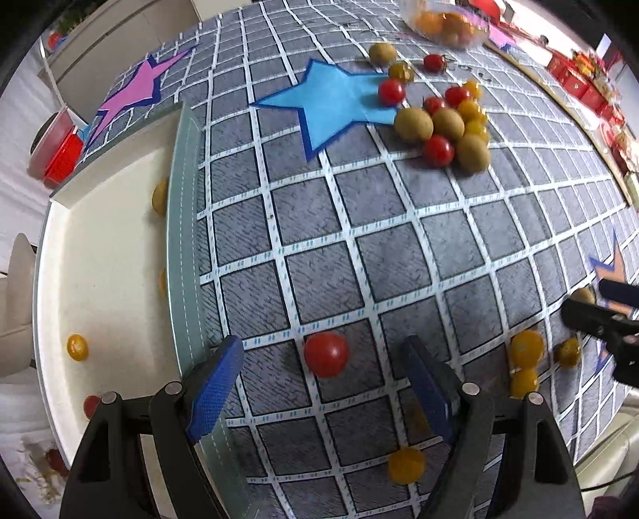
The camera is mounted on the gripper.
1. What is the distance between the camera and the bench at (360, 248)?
130 mm
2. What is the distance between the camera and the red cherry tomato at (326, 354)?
105 mm
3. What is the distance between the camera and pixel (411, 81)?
151 mm
